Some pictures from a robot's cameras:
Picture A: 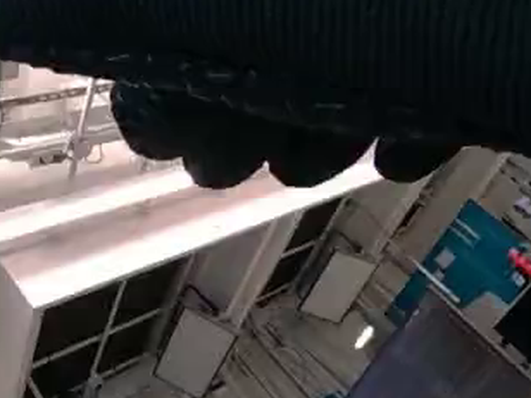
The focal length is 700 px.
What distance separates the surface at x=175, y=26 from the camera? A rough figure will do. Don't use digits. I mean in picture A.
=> Seven centimetres
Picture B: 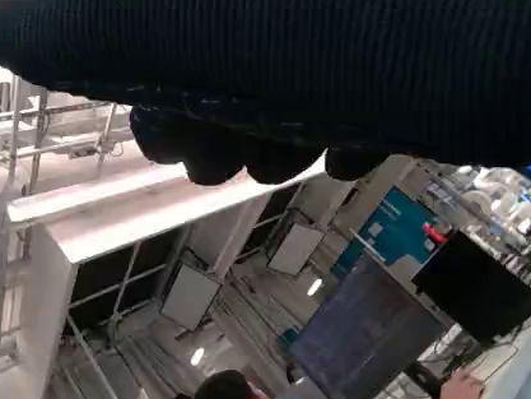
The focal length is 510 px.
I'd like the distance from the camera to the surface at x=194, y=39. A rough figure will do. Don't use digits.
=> Seven centimetres
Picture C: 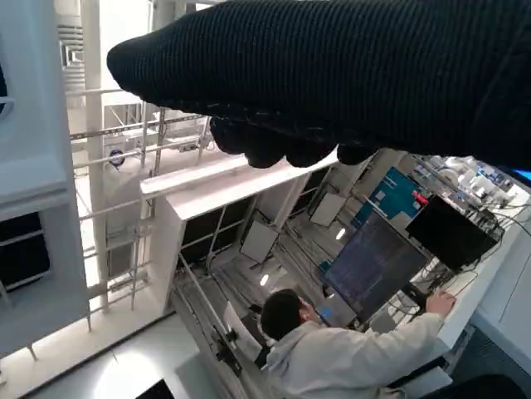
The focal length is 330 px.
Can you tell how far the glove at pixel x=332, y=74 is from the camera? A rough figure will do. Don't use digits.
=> Six centimetres
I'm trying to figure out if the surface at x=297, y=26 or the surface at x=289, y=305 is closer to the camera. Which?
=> The surface at x=297, y=26
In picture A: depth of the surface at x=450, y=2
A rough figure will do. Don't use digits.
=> Six centimetres
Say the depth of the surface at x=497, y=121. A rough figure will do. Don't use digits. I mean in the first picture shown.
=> Six centimetres
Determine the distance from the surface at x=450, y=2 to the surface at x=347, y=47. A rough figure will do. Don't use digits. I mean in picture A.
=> One centimetre
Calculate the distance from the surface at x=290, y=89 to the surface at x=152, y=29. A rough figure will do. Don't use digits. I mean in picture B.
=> Two centimetres
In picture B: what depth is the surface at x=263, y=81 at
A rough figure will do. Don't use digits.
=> Seven centimetres
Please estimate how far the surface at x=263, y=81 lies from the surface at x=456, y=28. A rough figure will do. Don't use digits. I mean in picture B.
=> Two centimetres
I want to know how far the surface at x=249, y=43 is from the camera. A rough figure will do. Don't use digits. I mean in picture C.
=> Six centimetres
